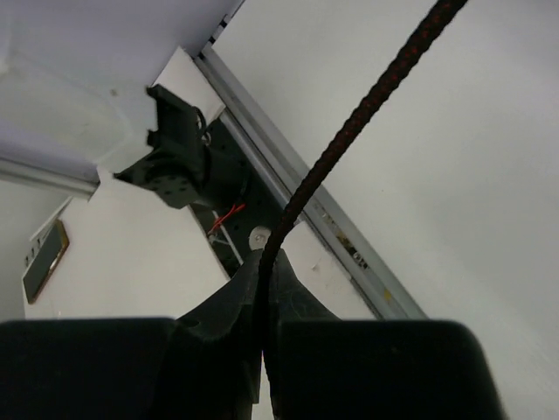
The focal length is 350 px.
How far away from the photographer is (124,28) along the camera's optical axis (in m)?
0.49

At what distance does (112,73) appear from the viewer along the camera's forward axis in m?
0.26

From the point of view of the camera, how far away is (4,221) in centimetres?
64.0

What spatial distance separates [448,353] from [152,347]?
0.03 meters

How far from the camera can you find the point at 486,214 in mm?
249

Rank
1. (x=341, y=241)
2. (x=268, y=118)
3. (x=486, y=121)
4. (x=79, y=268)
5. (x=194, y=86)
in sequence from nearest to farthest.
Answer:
(x=486, y=121) < (x=341, y=241) < (x=268, y=118) < (x=194, y=86) < (x=79, y=268)

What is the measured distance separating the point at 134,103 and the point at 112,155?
0.146ft

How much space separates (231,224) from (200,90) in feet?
0.70

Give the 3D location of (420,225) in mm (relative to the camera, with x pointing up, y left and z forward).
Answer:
(-10, -112, 276)

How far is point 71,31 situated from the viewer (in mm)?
461

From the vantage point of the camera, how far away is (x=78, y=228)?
0.65 metres

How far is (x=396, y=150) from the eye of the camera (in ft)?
0.98

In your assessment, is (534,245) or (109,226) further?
(109,226)

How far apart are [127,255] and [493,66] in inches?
20.12

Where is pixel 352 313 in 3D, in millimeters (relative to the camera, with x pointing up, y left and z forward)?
(-86, -61, 293)

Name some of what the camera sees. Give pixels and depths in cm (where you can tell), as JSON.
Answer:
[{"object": "cable", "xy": [367, 110]}, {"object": "metal rail", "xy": [350, 245], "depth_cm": 31.0}]

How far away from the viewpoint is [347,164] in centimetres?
32.8

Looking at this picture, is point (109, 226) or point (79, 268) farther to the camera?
point (79, 268)
